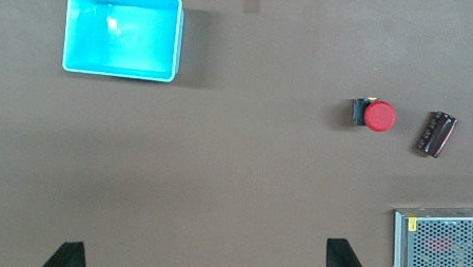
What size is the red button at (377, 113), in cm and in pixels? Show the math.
Actual size ~ 3.9 cm
Edge pixels: (368, 105), (391, 127)
Apparent size = sqrt((391 - 368)**2 + (127 - 105)**2) = 32 px
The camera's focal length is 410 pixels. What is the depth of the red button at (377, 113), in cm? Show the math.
Depth = focal length * actual size / apparent size = 410 * 3.9 / 32 = 50.0 cm
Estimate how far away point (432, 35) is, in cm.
57.4
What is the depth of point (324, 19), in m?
0.57
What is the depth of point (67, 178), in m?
0.59
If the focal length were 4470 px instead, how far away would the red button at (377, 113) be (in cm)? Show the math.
Depth = focal length * actual size / apparent size = 4470 * 3.9 / 32 = 544.8 cm
